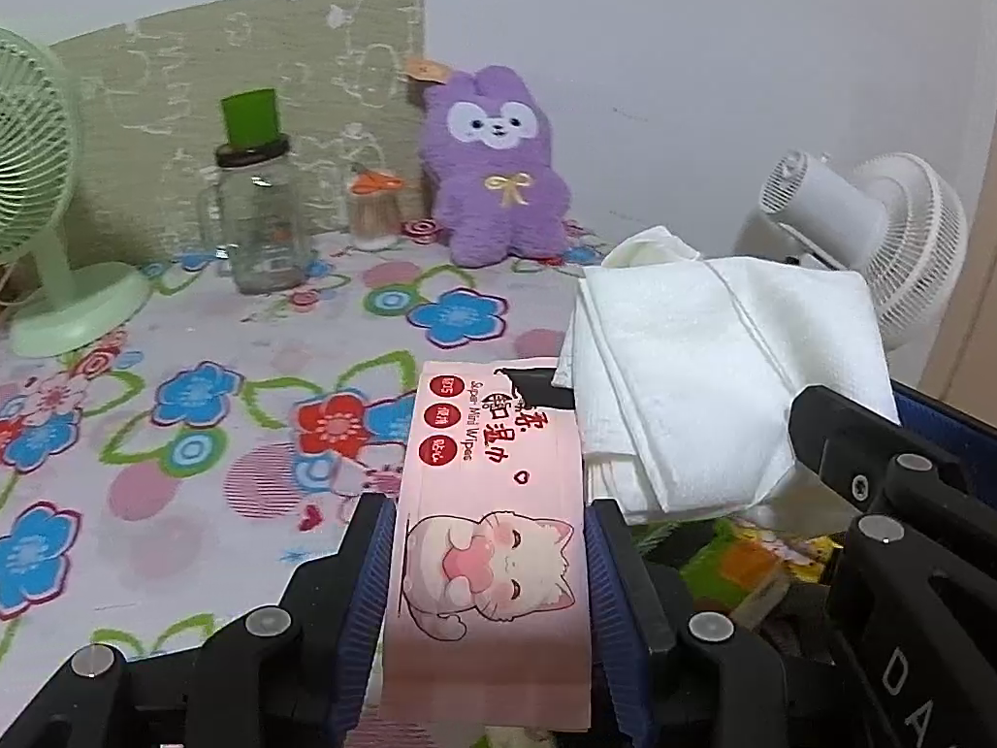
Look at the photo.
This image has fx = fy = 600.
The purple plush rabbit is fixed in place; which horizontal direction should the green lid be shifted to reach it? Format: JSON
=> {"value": "right"}
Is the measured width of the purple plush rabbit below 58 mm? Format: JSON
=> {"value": false}
